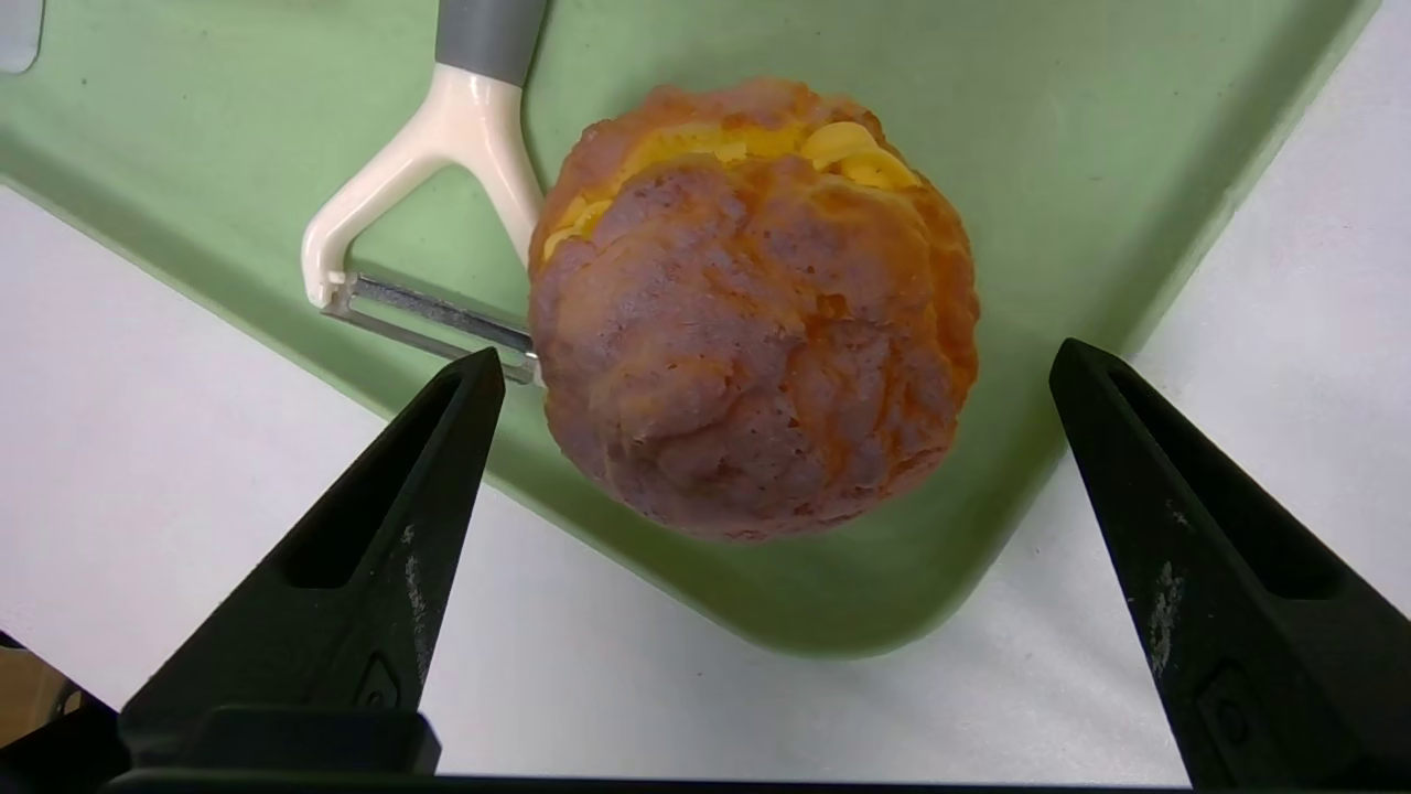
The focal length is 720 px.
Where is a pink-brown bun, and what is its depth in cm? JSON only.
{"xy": [762, 309], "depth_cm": 9.3}
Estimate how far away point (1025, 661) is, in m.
0.149
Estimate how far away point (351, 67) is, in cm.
16.0
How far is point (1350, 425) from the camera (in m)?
0.131
